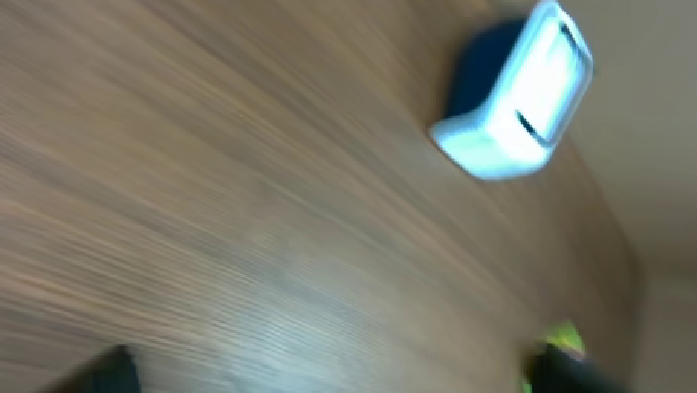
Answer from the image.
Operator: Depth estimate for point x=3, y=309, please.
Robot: 7.4 in
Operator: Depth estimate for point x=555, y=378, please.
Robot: 3.3 in
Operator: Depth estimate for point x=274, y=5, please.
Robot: 11.3 in
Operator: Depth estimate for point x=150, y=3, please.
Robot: 9.1 in
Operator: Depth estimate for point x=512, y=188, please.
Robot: 20.5 in
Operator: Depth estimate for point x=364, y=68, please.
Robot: 13.6 in
